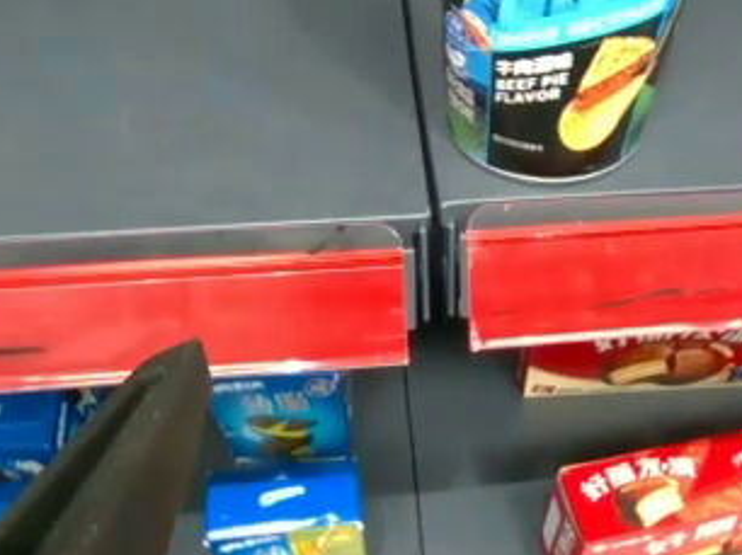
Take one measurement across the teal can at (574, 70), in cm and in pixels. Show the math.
Physical size: about 6.1 cm
Endpoints: (444, 70), (655, 70)
Apparent size = 655 - 444 = 211 px
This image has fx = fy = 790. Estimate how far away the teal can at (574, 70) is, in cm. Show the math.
Depth = focal length * physical size / apparent size = 790 * 6.1 / 211 = 22.8 cm
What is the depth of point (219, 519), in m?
0.487
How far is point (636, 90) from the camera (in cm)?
23.0
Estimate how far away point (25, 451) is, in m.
0.524
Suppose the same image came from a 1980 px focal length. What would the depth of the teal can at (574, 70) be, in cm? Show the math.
Depth = focal length * physical size / apparent size = 1980 * 6.1 / 211 = 57.2 cm
